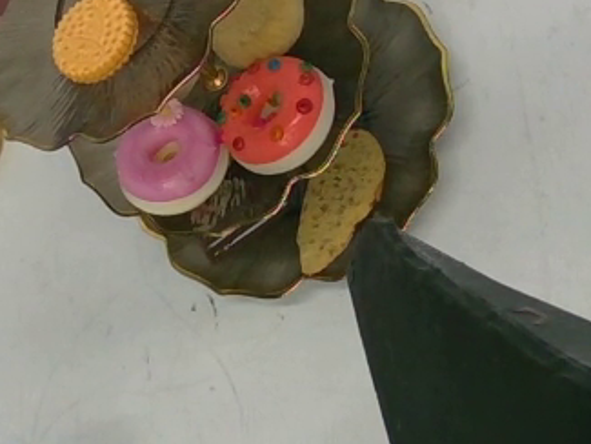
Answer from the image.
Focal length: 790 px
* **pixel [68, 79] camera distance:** 0.376 m
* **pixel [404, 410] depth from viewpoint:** 0.132 m
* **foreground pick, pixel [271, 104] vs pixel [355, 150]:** Pixel [271, 104]
